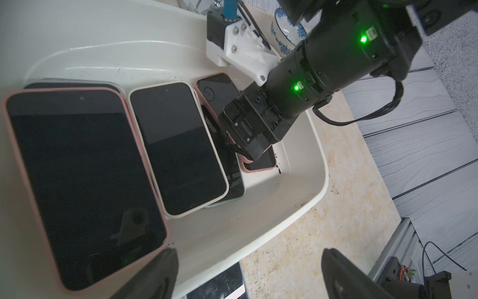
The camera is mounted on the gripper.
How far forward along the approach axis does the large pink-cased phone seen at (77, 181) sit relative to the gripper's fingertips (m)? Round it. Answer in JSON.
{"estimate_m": 0.04}
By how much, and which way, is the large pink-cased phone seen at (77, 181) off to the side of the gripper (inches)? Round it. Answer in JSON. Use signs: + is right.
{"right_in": -5}
